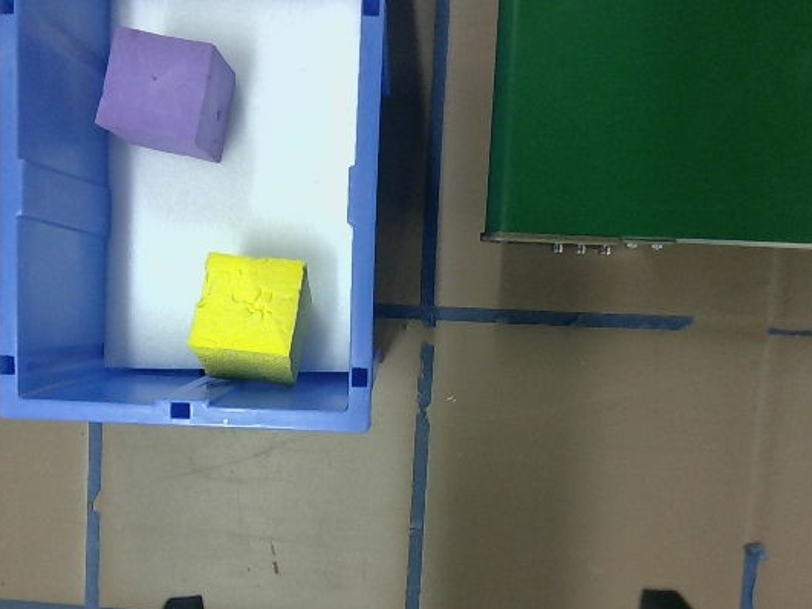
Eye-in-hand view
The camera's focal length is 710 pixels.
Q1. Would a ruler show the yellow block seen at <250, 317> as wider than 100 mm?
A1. No.

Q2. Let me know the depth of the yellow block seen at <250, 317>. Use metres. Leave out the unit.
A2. 0.411

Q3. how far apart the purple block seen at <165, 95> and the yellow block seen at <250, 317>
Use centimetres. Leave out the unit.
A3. 13.8

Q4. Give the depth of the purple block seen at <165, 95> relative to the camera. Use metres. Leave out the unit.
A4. 0.411

